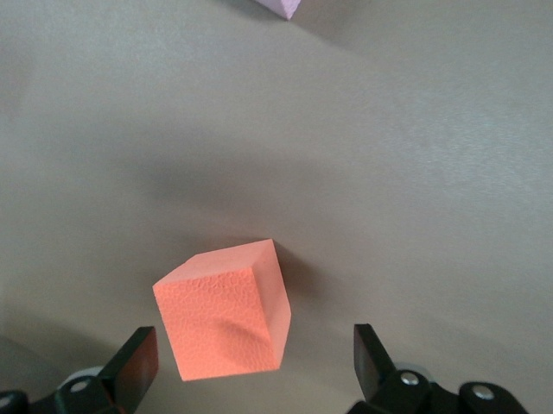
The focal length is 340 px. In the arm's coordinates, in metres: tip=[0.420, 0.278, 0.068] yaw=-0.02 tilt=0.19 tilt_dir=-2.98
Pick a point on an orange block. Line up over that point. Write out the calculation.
Orange block: at (223, 321)
Where the gripper would land: (259, 324)
Gap right in the image ≈ -0.019 m
Gap up in the image ≈ 0.001 m
Image right, in the arm's axes = (cos(yaw), sin(yaw)) = (cos(-0.02), sin(-0.02)) = (1.000, -0.020)
Image up, in the arm's axes = (-sin(yaw), cos(yaw)) = (0.020, 1.000)
Move = gap right * image right + gap up * image up = -0.019 * (1.000, -0.020) + 0.001 * (0.020, 1.000) = (-0.019, 0.001) m
New position = tip + move = (0.420, 0.278) + (-0.019, 0.001) = (0.401, 0.279) m
Distance to move = sqrt((-0.019)^2 + 0.001^2) = 0.019 m
Already lined up (within 0.02 m)? 0.019 < 0.02, so yes
